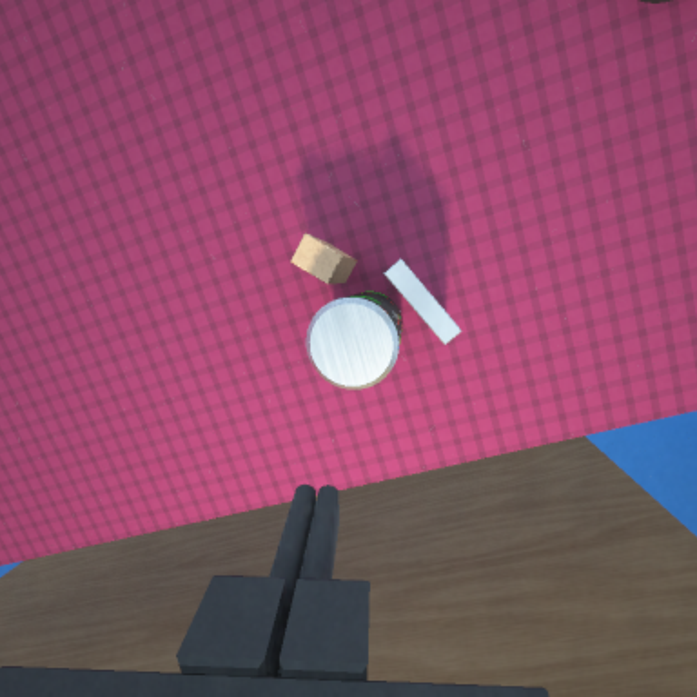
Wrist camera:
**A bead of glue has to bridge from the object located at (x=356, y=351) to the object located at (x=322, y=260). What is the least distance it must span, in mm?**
approximately 16 millimetres

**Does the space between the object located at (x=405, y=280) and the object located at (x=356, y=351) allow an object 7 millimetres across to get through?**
yep

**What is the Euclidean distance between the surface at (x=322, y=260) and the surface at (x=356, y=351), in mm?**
approximately 84 millimetres

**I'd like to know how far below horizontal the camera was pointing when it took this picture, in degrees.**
approximately 75°

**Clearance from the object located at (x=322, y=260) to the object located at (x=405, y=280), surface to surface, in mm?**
approximately 37 millimetres

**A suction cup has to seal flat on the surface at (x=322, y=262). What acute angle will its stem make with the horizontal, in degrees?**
approximately 90°

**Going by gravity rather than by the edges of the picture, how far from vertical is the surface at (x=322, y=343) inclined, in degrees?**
approximately 90°

